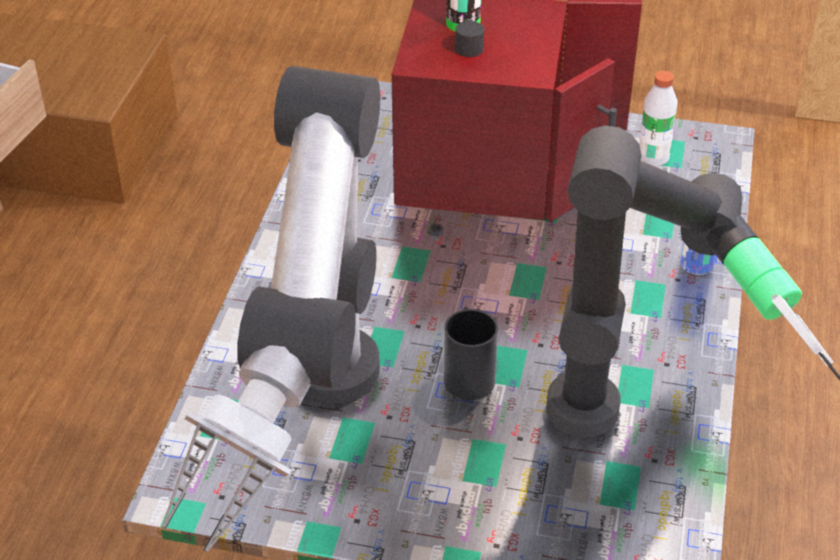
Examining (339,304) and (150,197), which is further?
(150,197)

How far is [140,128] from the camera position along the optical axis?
3.368m

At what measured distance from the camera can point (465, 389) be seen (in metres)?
2.019

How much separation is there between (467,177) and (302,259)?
0.689 m

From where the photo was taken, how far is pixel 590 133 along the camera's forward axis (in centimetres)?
173.2

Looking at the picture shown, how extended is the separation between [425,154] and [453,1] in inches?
9.60

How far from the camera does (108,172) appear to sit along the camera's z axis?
10.773ft

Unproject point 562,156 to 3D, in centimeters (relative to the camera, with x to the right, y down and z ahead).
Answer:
(22.4, -19.5, 223.6)

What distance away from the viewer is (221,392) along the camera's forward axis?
2.044m

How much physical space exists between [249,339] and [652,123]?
102.1cm

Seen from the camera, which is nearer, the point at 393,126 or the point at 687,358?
the point at 687,358

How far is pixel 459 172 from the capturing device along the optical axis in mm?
2283

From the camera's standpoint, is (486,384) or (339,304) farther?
(486,384)

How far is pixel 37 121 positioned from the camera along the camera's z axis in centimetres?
299.5

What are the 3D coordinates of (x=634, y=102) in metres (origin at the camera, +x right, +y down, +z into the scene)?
(0.549, -0.453, 3.636)

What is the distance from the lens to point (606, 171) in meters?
1.669

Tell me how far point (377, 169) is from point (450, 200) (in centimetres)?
16.6
